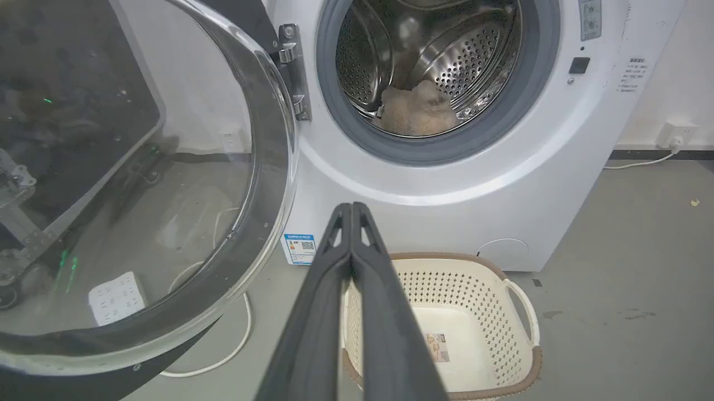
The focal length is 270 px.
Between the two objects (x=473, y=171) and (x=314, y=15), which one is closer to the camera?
(x=314, y=15)

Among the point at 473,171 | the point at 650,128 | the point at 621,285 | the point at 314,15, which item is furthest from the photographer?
the point at 650,128

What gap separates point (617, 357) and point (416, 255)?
44.6 centimetres

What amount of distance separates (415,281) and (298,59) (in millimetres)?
476

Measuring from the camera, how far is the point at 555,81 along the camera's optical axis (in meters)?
0.392

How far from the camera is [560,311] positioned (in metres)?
0.590

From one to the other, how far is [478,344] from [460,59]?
0.672 meters

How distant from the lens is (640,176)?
36.59 inches

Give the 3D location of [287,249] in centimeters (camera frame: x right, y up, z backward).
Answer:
(-16.7, -13.6, -65.9)

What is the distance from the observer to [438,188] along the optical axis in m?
0.526

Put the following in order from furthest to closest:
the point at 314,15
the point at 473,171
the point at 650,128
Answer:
the point at 650,128 → the point at 473,171 → the point at 314,15

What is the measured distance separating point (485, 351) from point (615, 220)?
629 millimetres

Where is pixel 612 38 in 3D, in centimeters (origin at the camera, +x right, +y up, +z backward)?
(34.4, 21.0, -34.5)

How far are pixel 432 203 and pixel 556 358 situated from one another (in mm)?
393

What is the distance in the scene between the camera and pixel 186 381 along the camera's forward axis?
52.4 cm

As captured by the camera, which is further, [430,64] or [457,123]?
[430,64]

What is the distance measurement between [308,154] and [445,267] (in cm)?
35.2

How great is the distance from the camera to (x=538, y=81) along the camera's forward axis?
1.296 ft

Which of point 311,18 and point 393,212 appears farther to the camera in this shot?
point 393,212

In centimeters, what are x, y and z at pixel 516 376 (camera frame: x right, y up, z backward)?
(24.5, -28.1, -40.6)

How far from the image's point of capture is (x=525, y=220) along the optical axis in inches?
21.12

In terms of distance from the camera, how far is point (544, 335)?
21.74 inches

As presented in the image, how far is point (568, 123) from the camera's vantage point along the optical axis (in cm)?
42.5
